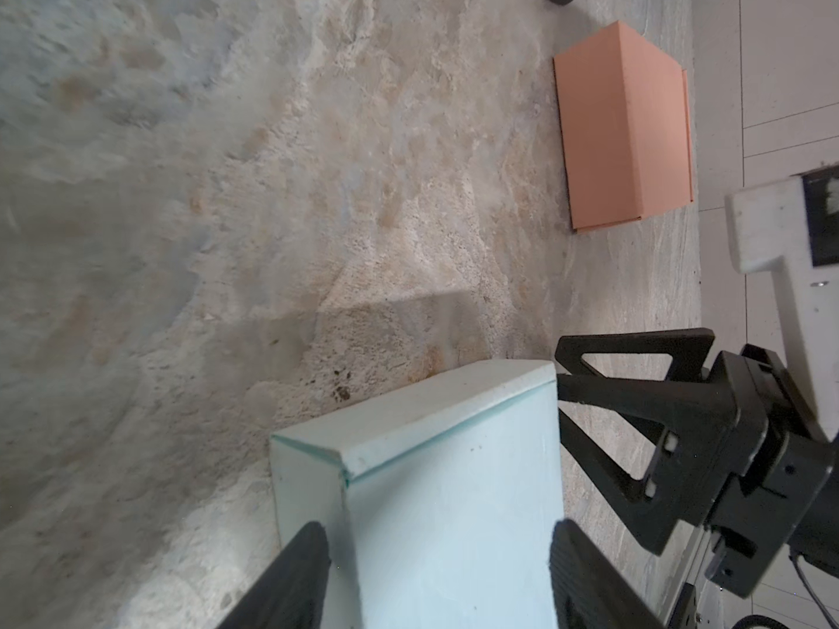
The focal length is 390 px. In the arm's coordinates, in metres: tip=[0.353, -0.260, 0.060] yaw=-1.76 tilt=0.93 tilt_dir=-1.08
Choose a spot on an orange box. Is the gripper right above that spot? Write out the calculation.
Orange box: pixel (619, 80)
Where the gripper would land: (412, 532)
Offset right in the image: about 0.156 m
Offset up in the image: about 0.182 m
Image right, in the arm's axes = (cos(yaw), sin(yaw)) = (cos(-1.76), sin(-1.76)) = (-0.188, -0.982)
Image up, in the arm's axes = (-sin(yaw), cos(yaw)) = (0.982, -0.188)
Move = offset right * image right + offset up * image up = 0.156 * (-0.188, -0.982) + 0.182 * (0.982, -0.188) = (0.149, -0.187) m
Goal = tip + move = (0.353, -0.260) + (0.149, -0.187) = (0.502, -0.447) m
Length of the move = sqrt(0.149^2 + (-0.187)^2) = 0.239 m
Lined up (within 0.02 m)? 0.239 >= 0.02, so no
